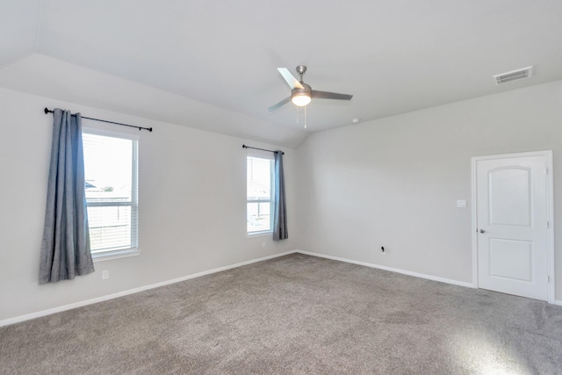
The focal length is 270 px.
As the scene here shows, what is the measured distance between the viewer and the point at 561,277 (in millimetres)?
3447

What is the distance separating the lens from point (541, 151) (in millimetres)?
3609

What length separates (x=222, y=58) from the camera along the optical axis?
2875 millimetres

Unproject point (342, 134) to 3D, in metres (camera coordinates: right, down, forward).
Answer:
(1.33, -1.15, 5.79)

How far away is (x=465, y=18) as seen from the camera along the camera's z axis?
2.26 metres

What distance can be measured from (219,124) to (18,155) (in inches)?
108

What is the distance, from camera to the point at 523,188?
3738 millimetres

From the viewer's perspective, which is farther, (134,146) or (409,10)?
(134,146)

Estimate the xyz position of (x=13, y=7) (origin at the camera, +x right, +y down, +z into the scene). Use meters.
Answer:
(-2.02, -1.36, 2.00)

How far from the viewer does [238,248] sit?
5398 millimetres

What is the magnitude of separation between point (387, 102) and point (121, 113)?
4.06 metres

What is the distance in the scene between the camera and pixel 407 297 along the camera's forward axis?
146 inches

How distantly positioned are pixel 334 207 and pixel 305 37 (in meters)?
4.04

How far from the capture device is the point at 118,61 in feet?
9.52

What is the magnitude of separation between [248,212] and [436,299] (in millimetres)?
3656

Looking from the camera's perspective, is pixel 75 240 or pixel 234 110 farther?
pixel 234 110

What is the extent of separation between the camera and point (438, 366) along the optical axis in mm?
2232

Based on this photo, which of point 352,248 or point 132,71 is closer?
point 132,71

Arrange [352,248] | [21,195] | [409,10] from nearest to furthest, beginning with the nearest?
[409,10]
[21,195]
[352,248]

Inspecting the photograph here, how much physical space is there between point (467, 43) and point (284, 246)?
5032 millimetres

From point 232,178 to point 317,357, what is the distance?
12.0 ft

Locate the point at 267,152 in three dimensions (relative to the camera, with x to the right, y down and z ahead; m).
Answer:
(-0.31, -0.80, 6.01)

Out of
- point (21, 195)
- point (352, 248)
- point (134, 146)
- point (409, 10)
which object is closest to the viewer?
point (409, 10)
